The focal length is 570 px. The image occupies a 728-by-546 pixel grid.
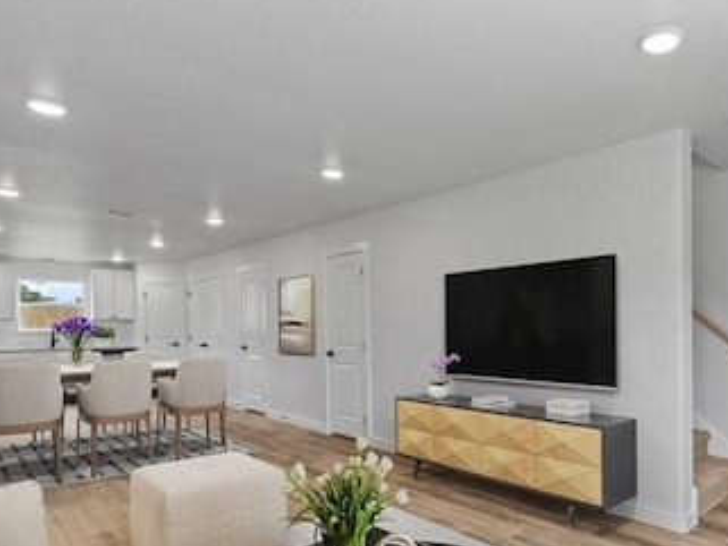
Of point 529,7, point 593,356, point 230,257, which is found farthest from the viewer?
point 230,257

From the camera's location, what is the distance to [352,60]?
2.63 m

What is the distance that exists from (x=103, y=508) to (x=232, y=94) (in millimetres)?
2934

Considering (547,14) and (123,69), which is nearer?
(547,14)

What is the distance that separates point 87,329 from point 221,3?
471cm

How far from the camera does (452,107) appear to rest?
3.07 metres

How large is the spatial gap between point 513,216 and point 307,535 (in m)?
2.59

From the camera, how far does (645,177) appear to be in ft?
10.7

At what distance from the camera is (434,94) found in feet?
9.55

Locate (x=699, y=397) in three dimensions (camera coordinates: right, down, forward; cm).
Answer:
(263, 97, 394)

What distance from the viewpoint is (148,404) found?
5.52 meters

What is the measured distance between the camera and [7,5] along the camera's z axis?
2468 millimetres

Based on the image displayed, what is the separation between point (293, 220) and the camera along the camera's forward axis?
259 inches

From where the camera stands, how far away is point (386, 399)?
5.60 metres

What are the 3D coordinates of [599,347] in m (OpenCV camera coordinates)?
(1.56, 0.49, 3.48)

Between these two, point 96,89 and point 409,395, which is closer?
point 96,89

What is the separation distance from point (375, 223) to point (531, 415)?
111 inches

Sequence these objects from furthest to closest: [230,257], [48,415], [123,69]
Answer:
1. [230,257]
2. [48,415]
3. [123,69]

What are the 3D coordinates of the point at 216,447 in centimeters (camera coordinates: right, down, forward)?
(-139, 179, 618)

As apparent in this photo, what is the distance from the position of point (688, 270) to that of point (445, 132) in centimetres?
169

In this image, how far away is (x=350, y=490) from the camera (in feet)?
6.22

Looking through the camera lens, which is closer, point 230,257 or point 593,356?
point 593,356

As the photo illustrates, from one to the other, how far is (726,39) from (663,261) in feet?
4.61
